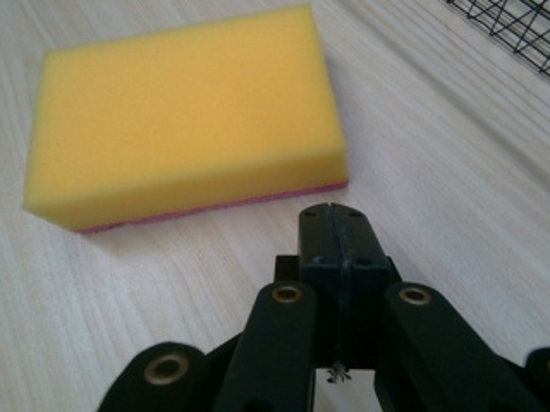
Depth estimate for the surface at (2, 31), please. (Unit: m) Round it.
Around 0.21m
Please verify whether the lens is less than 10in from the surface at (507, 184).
Yes
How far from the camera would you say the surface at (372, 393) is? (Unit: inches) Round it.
Around 4in
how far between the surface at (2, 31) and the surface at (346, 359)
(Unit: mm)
Around 247mm
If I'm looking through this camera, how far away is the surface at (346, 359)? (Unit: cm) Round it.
Around 8cm
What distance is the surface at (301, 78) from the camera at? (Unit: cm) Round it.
Around 13cm
